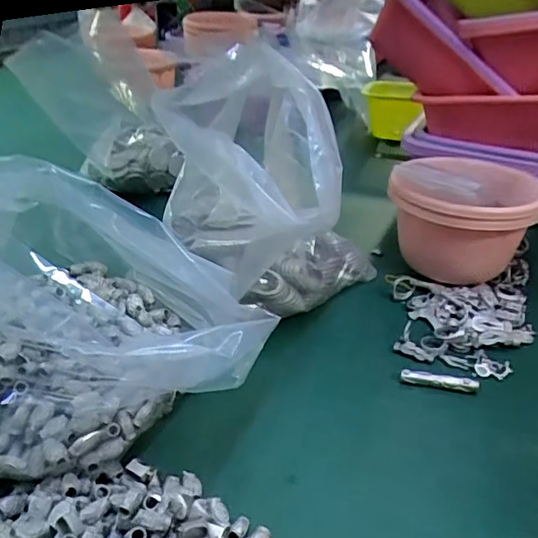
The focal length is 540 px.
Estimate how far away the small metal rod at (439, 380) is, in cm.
43.8
